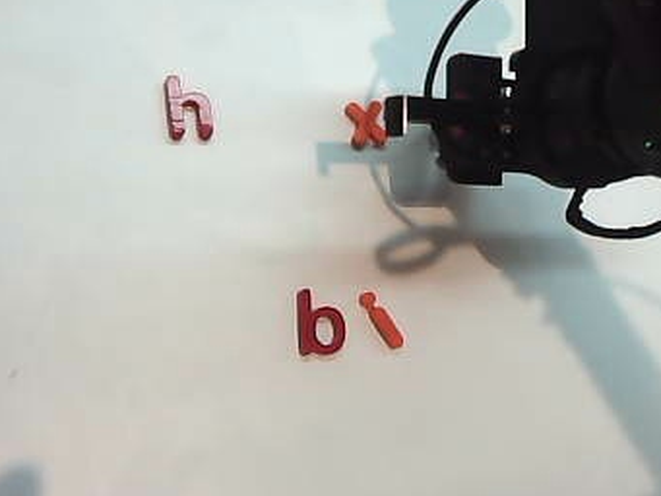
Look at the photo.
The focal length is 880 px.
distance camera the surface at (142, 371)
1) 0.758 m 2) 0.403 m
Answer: 2
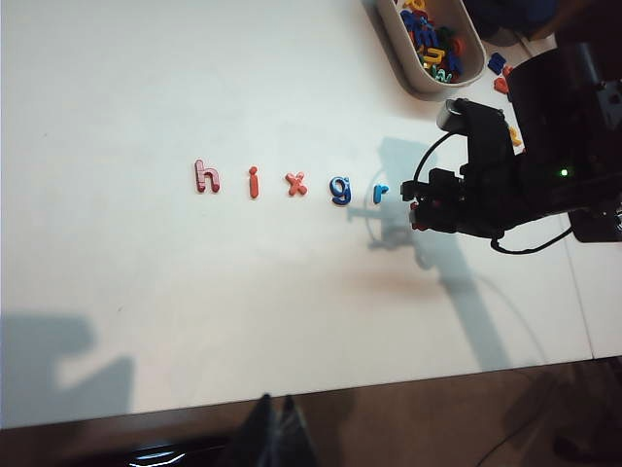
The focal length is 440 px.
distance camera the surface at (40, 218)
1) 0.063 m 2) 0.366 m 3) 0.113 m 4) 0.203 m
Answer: 2
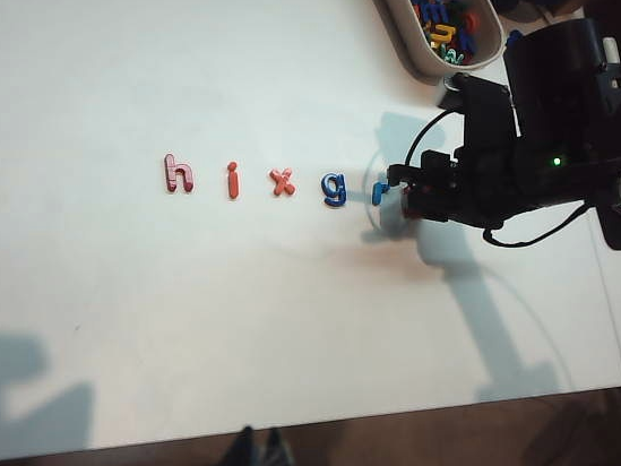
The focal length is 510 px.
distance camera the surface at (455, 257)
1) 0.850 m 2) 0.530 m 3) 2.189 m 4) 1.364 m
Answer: 2
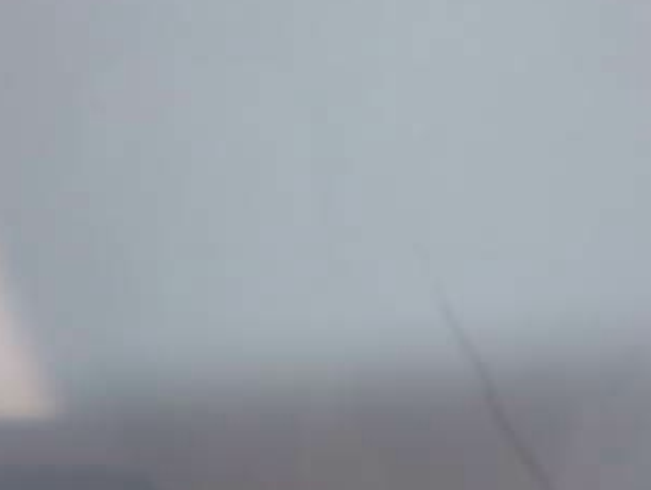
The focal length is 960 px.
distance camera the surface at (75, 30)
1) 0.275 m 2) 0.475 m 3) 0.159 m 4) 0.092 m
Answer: 4
